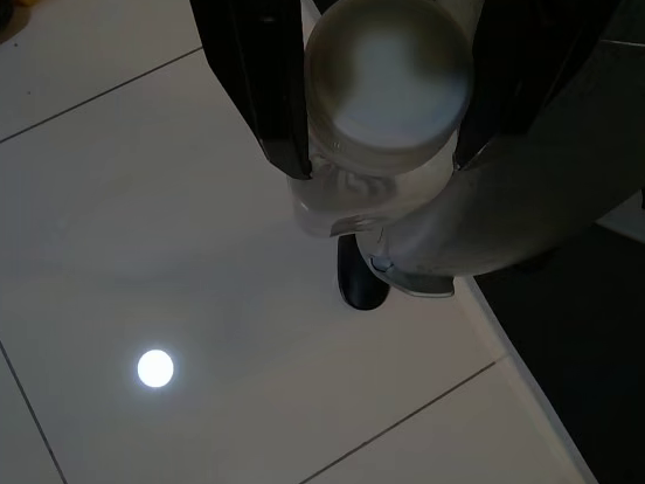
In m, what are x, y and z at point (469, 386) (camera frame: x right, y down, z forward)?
(0.190, 0.187, 0.593)

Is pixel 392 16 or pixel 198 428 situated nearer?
pixel 392 16

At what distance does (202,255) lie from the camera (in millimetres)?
591

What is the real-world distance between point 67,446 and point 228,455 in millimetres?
193

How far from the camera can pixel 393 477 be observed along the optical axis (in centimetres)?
55.8

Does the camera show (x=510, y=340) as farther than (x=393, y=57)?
Yes

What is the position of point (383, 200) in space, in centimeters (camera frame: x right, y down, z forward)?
(1.8, -1.2, 13.3)

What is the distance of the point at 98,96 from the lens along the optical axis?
62.1 cm

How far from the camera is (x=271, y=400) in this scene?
0.576 m

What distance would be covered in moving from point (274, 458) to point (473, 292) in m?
0.334

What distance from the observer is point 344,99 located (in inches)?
3.65

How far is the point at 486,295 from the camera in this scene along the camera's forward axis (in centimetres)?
62.5

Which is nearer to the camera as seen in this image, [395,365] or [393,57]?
[393,57]

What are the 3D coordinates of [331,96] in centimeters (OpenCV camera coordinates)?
(0.2, -2.9, 9.3)

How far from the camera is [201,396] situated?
22.52 inches

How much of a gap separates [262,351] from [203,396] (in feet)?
0.290

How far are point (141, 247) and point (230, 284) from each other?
0.400 ft

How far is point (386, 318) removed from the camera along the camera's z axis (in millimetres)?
587

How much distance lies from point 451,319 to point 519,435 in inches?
6.78

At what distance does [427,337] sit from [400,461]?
0.153 metres

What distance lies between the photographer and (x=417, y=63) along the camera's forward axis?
0.089 meters
